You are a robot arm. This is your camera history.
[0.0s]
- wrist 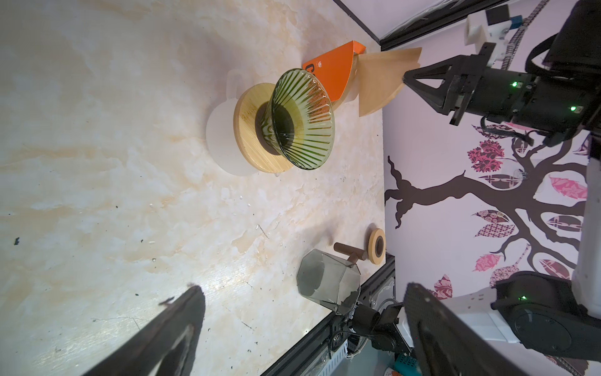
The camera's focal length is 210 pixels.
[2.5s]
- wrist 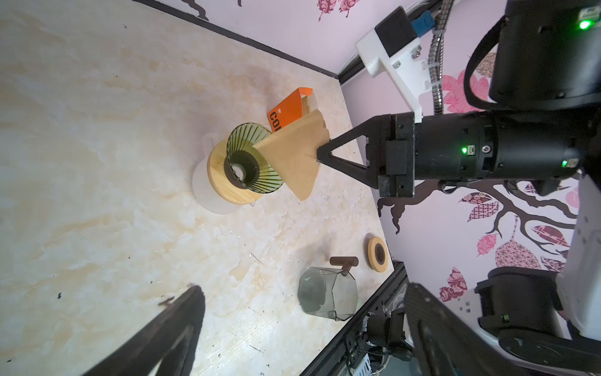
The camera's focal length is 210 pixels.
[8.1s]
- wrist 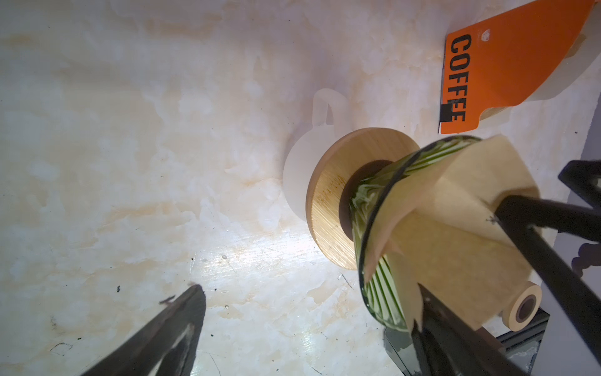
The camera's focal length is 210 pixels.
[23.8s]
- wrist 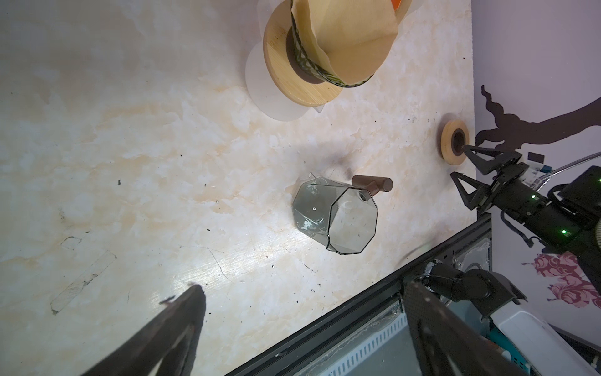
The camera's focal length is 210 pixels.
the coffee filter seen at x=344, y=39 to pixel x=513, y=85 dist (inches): 24
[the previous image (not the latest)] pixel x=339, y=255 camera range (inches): 6
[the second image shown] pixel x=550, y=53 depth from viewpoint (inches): 5
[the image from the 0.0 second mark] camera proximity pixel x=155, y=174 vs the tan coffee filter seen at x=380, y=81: pixel x=155, y=174
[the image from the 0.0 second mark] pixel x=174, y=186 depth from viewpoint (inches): 10
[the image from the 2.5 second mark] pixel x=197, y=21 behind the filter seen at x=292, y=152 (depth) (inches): 8
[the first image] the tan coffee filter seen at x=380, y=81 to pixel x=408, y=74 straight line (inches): 2
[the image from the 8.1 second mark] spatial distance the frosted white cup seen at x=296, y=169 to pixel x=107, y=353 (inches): 10
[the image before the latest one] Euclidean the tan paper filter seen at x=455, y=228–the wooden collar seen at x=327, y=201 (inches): 3
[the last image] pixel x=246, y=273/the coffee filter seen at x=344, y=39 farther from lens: pixel x=246, y=273
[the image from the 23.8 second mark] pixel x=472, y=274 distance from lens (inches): 16
